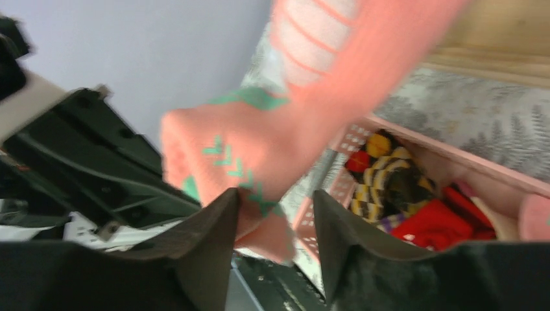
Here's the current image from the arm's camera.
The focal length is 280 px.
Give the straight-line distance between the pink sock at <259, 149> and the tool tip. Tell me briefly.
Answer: The fingertips are 0.026 metres from the pink sock at <259, 149>.
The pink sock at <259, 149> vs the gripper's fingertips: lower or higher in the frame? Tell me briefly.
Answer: In the frame, the pink sock at <259, 149> appears higher than the gripper's fingertips.
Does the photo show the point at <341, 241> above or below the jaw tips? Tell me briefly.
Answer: The point at <341, 241> appears below the jaw tips in the photo.
